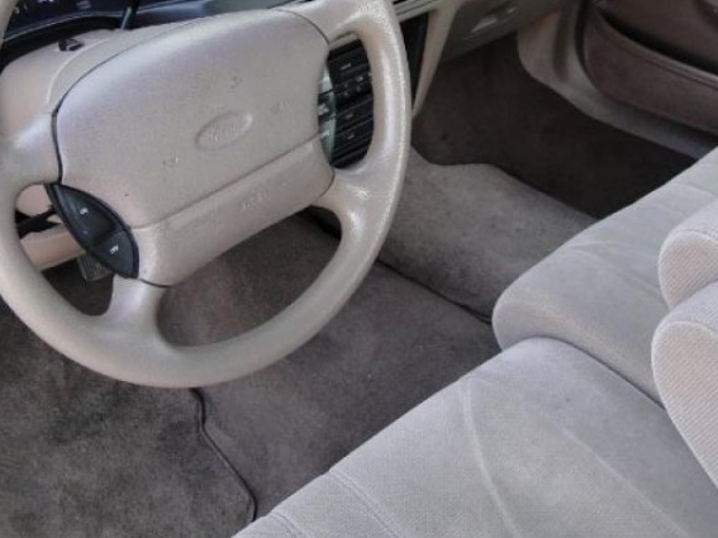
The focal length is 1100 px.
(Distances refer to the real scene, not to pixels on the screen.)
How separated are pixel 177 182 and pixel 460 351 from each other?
103cm

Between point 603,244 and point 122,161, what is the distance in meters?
0.74

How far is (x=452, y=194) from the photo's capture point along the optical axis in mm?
2458

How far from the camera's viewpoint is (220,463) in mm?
1959

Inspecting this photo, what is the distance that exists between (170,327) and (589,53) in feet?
4.22

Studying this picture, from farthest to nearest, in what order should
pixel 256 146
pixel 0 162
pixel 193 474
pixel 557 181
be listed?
pixel 557 181
pixel 193 474
pixel 256 146
pixel 0 162

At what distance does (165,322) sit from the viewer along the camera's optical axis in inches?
85.6

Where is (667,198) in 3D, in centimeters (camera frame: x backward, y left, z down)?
(-167, -46, -11)

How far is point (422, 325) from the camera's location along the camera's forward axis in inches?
84.5

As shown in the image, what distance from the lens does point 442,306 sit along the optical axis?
2196mm

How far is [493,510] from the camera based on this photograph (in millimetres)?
1179

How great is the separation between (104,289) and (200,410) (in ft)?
0.93

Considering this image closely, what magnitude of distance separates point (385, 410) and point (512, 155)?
33.8 inches

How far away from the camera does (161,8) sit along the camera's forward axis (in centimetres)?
153

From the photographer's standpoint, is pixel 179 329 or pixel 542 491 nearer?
pixel 542 491

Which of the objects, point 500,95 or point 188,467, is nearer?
point 188,467

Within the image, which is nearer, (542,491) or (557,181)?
(542,491)

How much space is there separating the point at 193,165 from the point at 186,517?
89 centimetres

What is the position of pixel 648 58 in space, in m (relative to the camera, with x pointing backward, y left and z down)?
(-2.63, -0.68, -0.50)

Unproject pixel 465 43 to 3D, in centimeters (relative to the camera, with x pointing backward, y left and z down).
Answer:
(-233, -22, -48)

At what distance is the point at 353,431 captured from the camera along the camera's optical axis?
6.45 feet

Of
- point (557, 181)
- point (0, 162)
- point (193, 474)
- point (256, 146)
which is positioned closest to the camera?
point (0, 162)

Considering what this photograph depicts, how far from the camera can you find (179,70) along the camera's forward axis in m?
1.16
